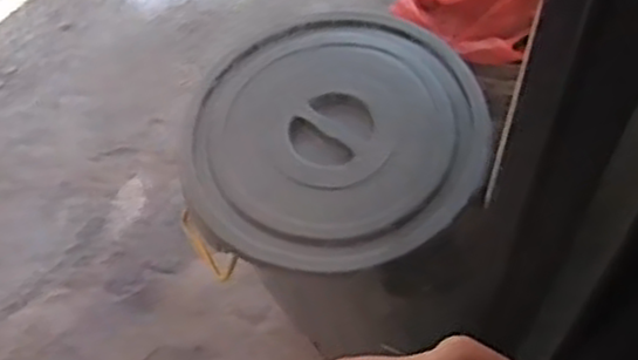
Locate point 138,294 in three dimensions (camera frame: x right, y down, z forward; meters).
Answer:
(-0.315, 0.200, 1.515)

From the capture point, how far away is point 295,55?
3.805ft

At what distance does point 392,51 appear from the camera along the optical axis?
1.143 m

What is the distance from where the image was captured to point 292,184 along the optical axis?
109.5 cm

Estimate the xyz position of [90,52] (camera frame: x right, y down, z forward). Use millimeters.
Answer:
(-474, -265, 1783)

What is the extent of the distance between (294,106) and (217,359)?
21.62 inches

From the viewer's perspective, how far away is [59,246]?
61.62 inches

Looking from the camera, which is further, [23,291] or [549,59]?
[23,291]

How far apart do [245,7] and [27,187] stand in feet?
1.886

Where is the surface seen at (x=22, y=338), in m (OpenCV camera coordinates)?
(-0.504, 0.268, 1.478)

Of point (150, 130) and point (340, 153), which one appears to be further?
point (150, 130)

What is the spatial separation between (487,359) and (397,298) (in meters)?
0.840

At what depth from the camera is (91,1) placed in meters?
1.887

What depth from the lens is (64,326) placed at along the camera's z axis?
1.484 meters

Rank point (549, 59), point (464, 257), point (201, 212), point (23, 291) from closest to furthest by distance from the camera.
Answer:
1. point (549, 59)
2. point (201, 212)
3. point (464, 257)
4. point (23, 291)

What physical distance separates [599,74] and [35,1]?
1.610m

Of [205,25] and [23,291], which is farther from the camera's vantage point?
[205,25]

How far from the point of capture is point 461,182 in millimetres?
1054

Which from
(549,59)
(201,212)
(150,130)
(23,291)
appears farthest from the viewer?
(150,130)

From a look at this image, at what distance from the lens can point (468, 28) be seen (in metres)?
1.196

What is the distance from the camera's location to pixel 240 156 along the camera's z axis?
3.633 ft

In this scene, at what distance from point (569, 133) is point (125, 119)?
127.2cm

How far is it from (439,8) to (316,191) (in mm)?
331
